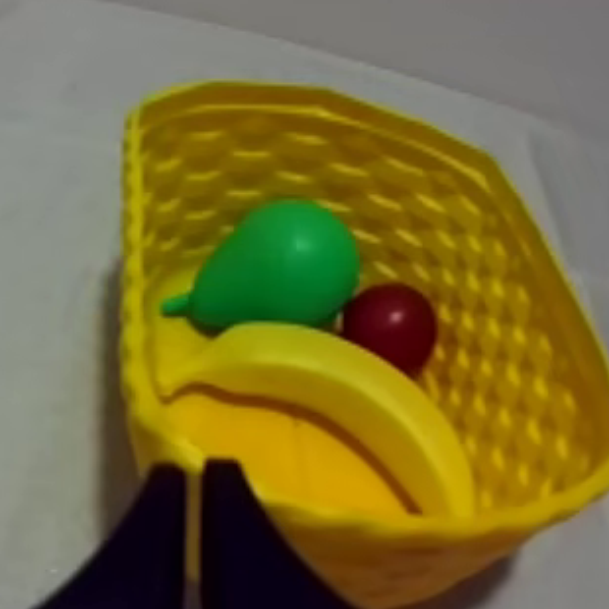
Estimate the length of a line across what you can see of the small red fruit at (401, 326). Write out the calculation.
Real span ≈ 4.4 cm
Edges: (354, 299), (435, 346)
Apparent span = √((435 - 354)² + (346 - 299)²) = 94 px
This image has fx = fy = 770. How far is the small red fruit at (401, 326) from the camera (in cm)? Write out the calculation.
Depth = focal length × real span / apparent span = 770 × 4.4 / 94 = 36.0 cm
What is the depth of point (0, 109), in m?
0.460
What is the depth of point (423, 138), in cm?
34.5
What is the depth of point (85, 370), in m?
0.332
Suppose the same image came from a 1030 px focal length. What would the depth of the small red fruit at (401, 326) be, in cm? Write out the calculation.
Depth = focal length × real span / apparent span = 1030 × 4.4 / 94 = 48.2 cm
